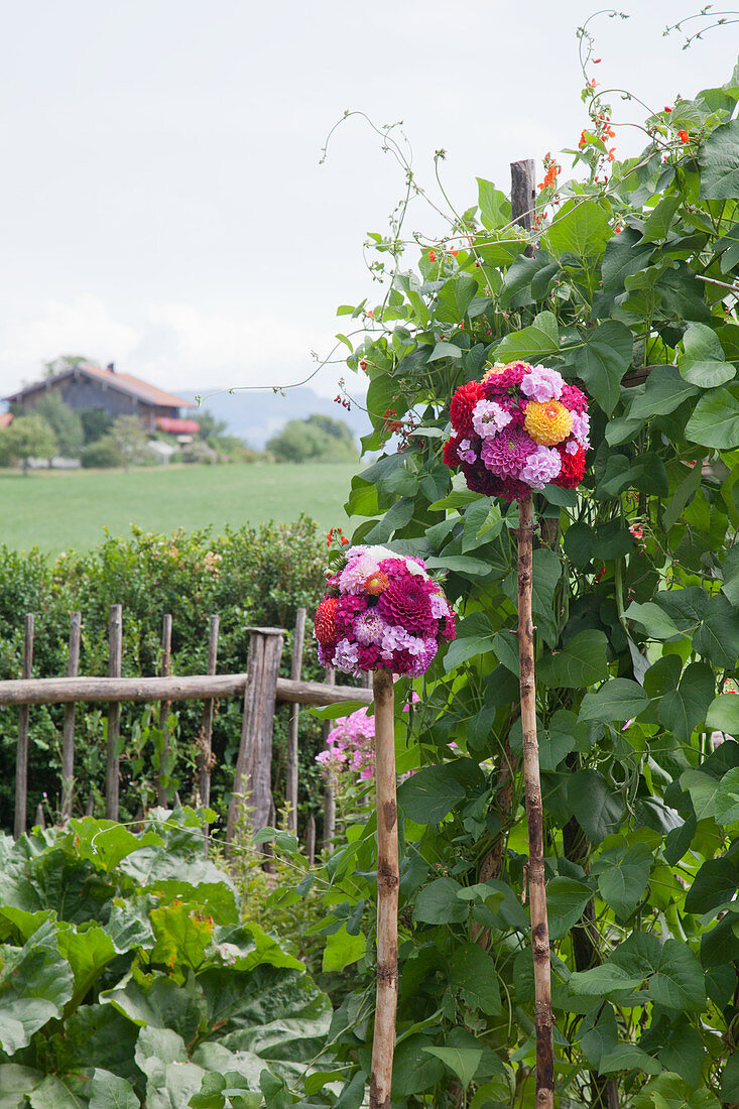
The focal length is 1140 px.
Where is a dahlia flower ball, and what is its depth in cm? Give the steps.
Position in the image: (518, 430)
Edge pixels: (445, 443), (589, 419)
Size in the image = sqrt((589 - 445)^2 + (443 - 419)^2) = 146 px
Physical size: about 24.6 cm
Depth = focal length * physical size / size in the image = 1140 * 24.6 / 146 = 192.1 cm
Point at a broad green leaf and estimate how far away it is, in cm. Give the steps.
Position in the image: (604, 362)
Edge pixels: (603, 409), (610, 320)
Size in the image = sqrt((610 - 603)^2 + (409 - 320)^2) = 89 px
Physical size: about 15.3 cm
Depth = focal length * physical size / size in the image = 1140 * 15.3 / 89 = 196.0 cm
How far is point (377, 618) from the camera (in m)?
1.911
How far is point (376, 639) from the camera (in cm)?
191.0
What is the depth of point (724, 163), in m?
1.913
